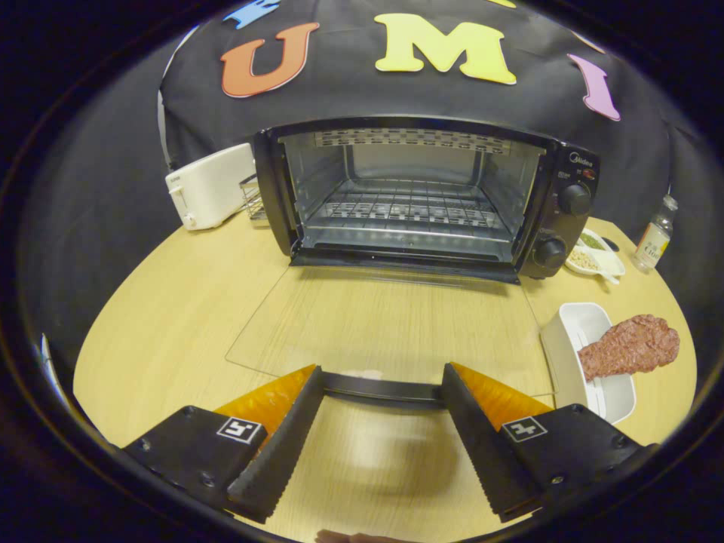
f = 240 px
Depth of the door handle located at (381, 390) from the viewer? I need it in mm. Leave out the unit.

145

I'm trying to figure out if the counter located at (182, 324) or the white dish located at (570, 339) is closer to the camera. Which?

white dish

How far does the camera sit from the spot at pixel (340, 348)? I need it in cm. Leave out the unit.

21.9

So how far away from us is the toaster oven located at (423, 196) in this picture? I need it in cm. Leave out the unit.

37.9

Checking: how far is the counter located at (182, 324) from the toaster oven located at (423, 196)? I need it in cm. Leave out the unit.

42.7

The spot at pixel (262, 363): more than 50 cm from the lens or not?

No

